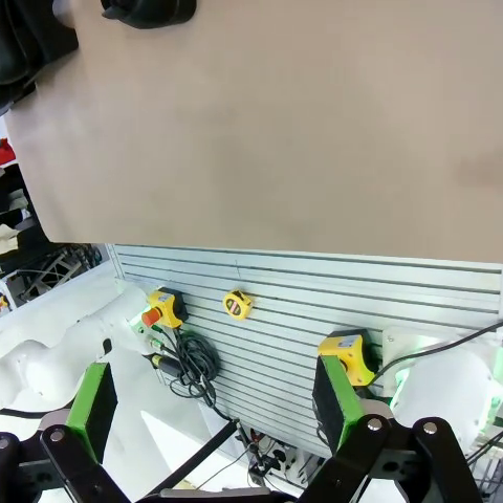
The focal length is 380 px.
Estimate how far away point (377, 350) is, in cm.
57.2
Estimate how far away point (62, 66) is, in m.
0.61
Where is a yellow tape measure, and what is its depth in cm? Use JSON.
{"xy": [237, 303], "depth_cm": 75.4}
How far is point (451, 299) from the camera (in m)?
0.45
